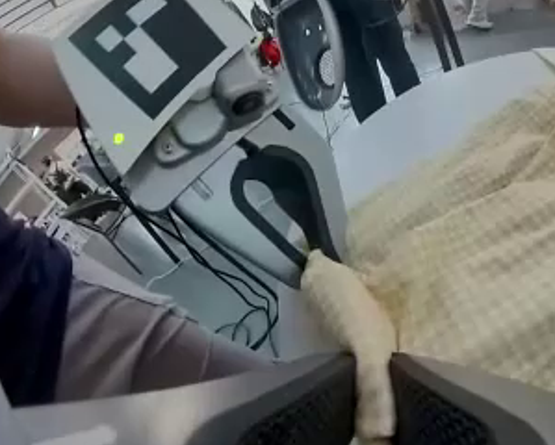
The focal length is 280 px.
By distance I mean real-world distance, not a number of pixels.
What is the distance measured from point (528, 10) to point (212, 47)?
11.901 ft

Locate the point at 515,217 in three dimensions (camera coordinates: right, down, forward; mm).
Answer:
(128, -2, 117)

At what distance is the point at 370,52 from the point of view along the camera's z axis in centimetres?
106.7

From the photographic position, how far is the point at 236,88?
5.41 inches

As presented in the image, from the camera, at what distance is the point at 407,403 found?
8.1 centimetres

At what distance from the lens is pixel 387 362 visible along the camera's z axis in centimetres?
9.6

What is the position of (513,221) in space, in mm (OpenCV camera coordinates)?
(127, 0, 118)

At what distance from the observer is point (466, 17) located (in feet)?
6.458

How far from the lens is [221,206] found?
16.9cm

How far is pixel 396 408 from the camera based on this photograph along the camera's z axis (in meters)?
0.087

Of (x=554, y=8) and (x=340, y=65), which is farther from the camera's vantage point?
(x=554, y=8)

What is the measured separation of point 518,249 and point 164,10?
0.687 ft

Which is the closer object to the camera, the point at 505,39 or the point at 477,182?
the point at 477,182

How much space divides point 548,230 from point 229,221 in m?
0.179

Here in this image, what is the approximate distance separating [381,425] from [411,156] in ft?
0.758

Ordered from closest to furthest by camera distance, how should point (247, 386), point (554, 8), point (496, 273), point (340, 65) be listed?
point (247, 386) → point (496, 273) → point (340, 65) → point (554, 8)

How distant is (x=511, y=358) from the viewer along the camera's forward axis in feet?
0.289

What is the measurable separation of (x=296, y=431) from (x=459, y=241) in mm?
128

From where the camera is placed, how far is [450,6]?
1953 mm

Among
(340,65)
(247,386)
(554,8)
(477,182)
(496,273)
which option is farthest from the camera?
(554,8)

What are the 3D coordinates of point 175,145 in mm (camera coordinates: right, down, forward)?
(-54, -39, 150)

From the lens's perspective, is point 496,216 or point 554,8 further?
point 554,8

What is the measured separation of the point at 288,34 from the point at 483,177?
4.010ft
